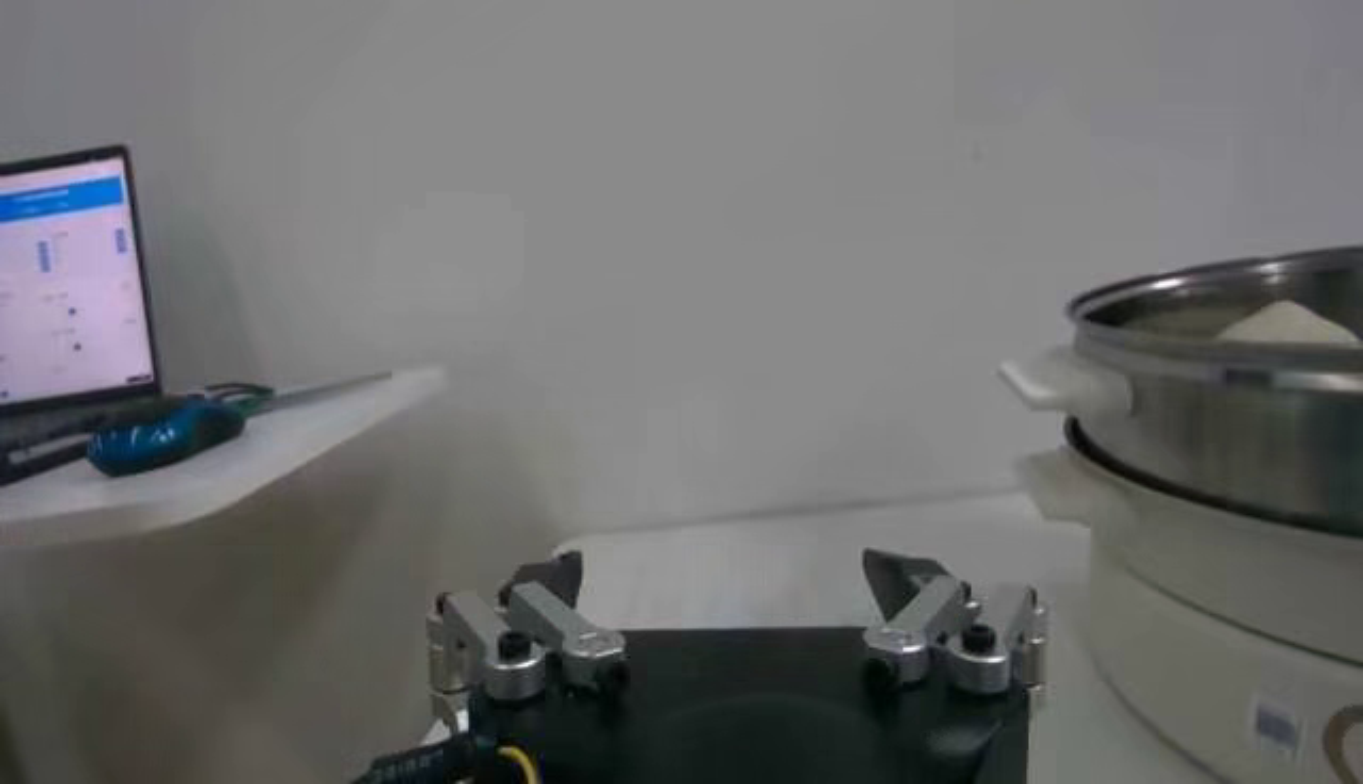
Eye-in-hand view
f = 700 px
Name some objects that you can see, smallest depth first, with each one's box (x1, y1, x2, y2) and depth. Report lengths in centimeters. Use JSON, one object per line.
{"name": "metal steamer basket", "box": [1001, 247, 1363, 535], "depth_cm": 27.1}
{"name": "white electric steamer pot", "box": [1001, 249, 1363, 784], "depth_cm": 29.6}
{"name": "blue computer mouse", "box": [87, 398, 245, 477], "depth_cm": 42.8}
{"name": "black laptop", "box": [0, 147, 162, 484], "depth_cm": 67.0}

